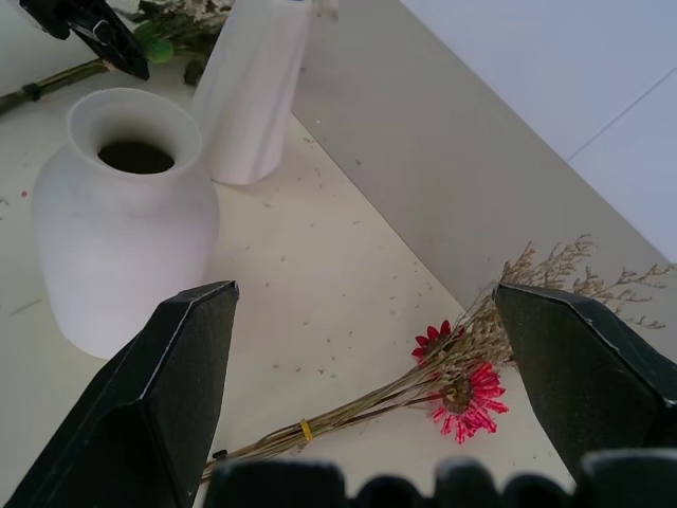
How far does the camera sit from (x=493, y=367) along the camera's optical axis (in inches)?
11.17

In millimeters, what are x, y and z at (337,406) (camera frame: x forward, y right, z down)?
(290, 2, 107)

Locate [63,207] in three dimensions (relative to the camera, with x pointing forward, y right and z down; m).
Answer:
(0.166, -0.109, -0.018)

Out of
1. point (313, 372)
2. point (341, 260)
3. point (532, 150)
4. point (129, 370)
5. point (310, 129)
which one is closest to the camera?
point (129, 370)

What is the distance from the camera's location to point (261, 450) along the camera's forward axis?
23.8 cm

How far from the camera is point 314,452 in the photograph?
0.266 meters

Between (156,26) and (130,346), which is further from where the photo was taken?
(156,26)

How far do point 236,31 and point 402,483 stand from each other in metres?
0.279

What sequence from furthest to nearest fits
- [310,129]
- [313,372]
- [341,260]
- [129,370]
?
[310,129]
[341,260]
[313,372]
[129,370]

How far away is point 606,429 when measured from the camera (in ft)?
0.217

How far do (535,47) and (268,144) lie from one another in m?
0.490

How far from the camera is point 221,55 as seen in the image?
0.910ft

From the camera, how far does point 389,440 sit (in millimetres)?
292

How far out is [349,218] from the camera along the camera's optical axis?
40.2 cm

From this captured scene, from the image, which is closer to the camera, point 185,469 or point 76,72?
point 185,469

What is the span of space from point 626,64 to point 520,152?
6.59 inches

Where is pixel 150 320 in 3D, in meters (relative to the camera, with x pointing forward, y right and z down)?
(0.072, -0.032, 0.012)

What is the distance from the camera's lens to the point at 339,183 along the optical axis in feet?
1.388

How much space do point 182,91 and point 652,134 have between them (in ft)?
1.948

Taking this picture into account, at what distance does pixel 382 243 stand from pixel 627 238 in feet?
1.456

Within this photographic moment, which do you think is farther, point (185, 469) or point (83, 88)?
point (83, 88)

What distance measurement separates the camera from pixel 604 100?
0.575m

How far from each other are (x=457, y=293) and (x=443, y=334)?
0.345 ft
